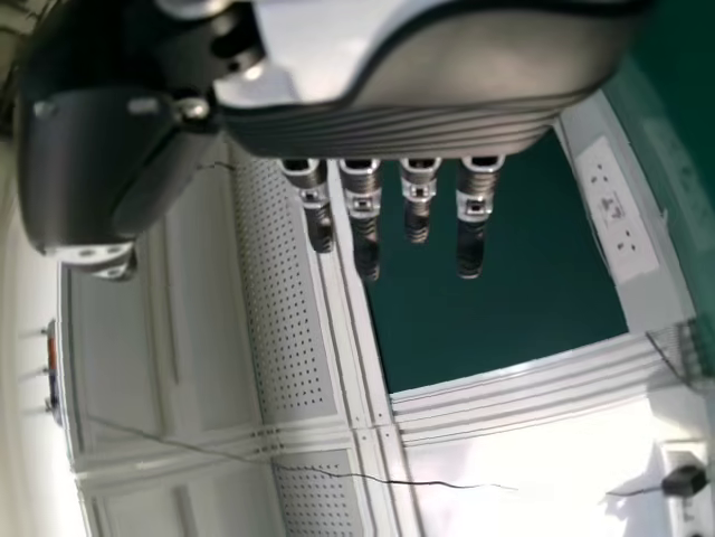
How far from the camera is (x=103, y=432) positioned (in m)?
0.615

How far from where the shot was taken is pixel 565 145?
66.5cm

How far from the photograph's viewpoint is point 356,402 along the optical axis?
0.845 metres

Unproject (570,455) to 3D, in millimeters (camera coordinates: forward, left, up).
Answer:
(638, -322, -319)

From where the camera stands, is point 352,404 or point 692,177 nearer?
point 692,177

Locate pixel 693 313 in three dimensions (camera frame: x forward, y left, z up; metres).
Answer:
(0.489, -0.432, -0.062)

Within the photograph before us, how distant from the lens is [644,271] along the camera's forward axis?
550 millimetres

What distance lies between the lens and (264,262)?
1.033 metres

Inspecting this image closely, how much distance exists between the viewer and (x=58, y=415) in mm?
560

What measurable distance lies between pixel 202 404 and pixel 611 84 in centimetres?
98.6

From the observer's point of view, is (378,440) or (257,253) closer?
(378,440)

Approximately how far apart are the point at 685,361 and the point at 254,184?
41.13 inches

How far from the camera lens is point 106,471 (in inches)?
23.26

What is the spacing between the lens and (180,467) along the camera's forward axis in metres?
0.728

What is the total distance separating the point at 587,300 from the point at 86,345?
87.7 centimetres

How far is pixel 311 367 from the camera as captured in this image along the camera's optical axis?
91.3 centimetres

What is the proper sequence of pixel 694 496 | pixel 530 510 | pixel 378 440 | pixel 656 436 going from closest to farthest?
pixel 694 496
pixel 656 436
pixel 530 510
pixel 378 440

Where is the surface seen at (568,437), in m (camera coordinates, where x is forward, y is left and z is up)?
(0.646, -0.318, -0.288)

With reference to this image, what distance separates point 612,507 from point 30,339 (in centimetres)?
113.2

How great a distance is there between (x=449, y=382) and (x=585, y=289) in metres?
0.297

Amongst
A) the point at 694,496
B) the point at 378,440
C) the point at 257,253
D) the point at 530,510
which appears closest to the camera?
the point at 694,496

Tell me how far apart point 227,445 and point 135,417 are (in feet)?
0.749

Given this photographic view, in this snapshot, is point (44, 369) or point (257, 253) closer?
point (44, 369)
